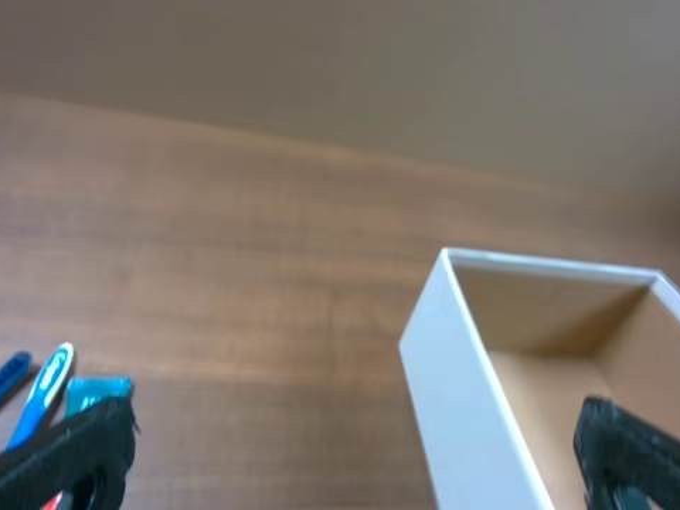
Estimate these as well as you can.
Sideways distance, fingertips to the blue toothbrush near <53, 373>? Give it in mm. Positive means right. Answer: -184
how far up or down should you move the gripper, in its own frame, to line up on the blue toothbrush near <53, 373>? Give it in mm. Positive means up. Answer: -113
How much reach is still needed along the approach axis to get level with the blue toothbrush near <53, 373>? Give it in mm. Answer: 145
